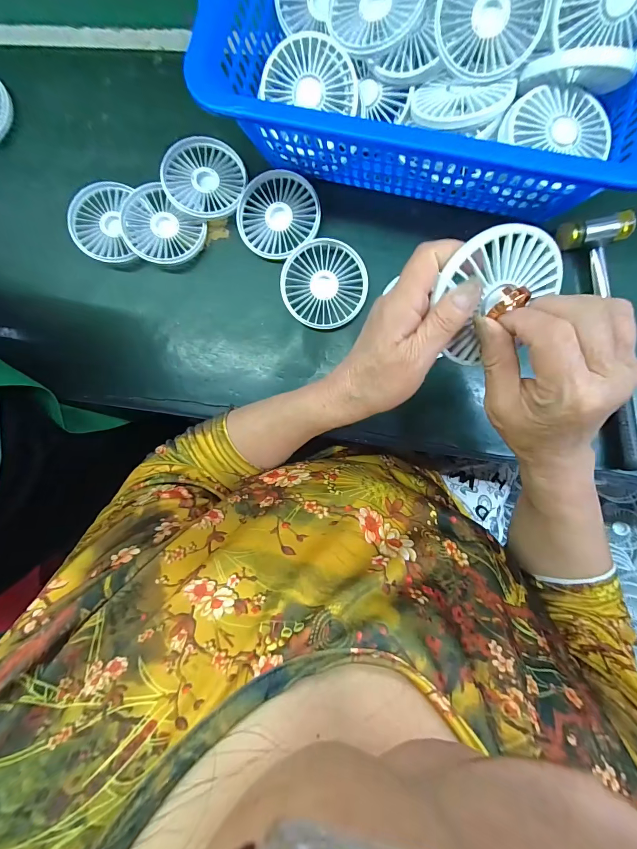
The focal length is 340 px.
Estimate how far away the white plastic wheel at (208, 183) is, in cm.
37.4
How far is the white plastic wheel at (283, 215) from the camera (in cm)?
37.0
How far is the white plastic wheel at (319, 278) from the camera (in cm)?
35.9
